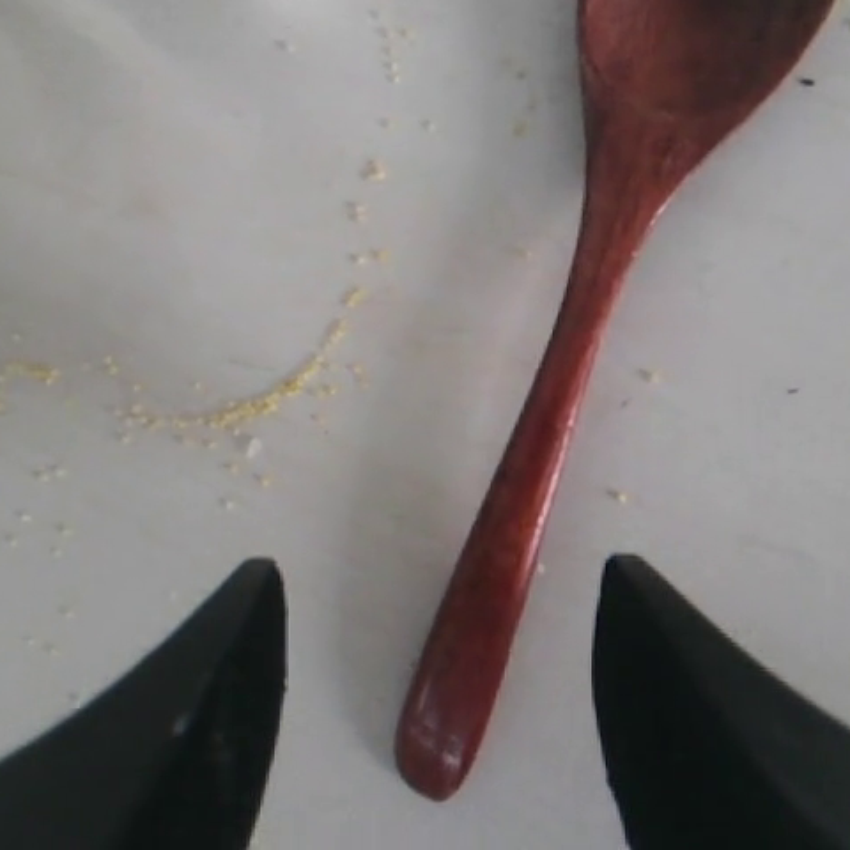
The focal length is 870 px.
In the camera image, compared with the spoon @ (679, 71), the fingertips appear lower.
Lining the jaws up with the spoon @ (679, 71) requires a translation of 4cm right and 7cm up.
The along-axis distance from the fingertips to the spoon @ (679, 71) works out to 6cm.
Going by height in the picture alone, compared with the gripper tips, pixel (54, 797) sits lower.
